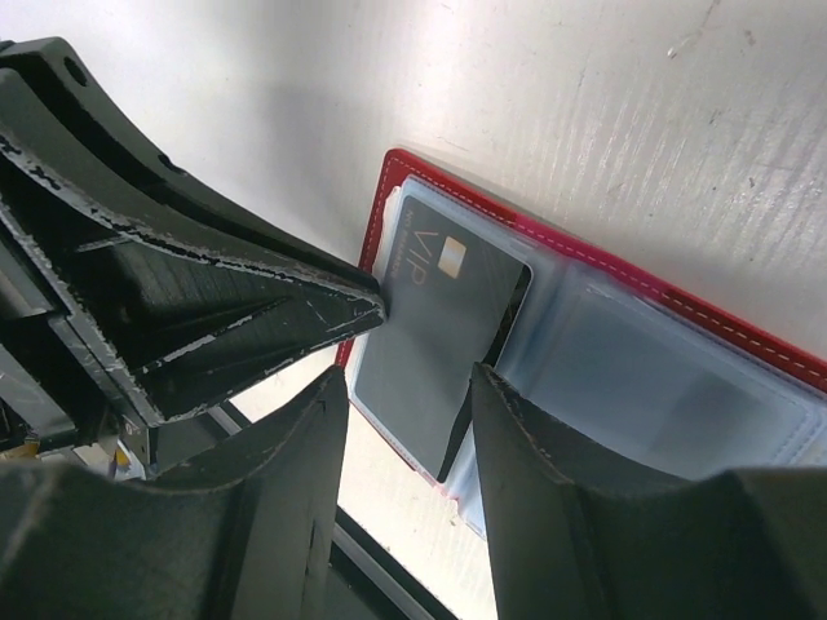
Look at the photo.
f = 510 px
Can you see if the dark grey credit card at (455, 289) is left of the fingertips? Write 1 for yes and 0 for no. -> 0
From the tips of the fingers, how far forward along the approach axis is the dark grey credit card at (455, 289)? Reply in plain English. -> The approach depth from the fingertips to the dark grey credit card at (455, 289) is about 0.028 meters.
